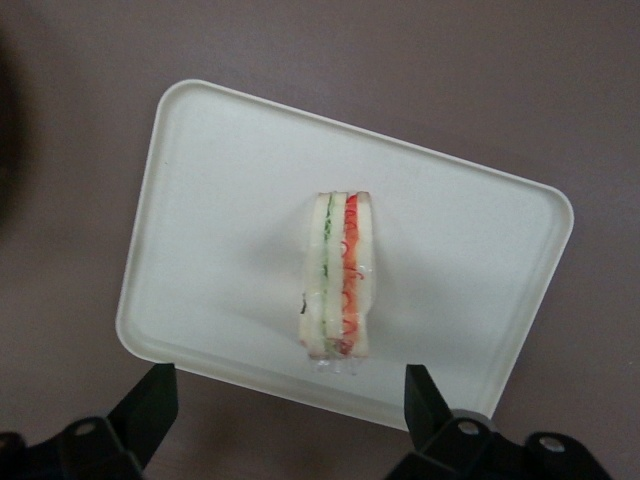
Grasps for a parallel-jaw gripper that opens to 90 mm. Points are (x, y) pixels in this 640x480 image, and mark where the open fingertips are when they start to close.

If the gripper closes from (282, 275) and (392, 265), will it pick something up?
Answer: Yes

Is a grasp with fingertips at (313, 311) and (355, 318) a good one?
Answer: No

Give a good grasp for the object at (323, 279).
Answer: [[290, 271], [384, 279]]

